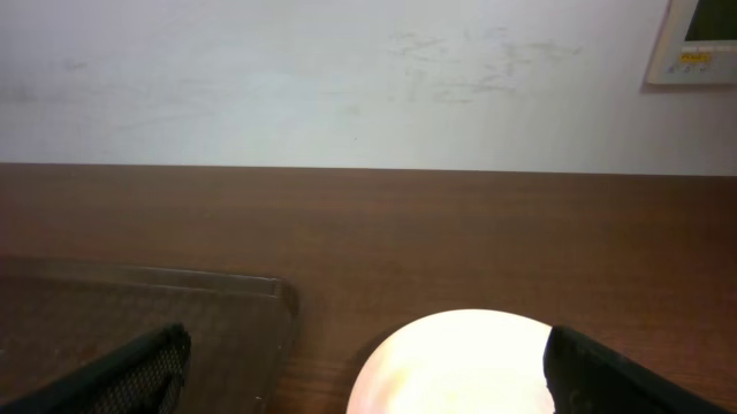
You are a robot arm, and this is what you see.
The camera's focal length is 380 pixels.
Lining the jaws up with the plate at x=461, y=362 requires a translation of three inches to the right and six inches down.
I need to move sideways to line up with the tray at x=139, y=311, and the move is eight inches to the left.
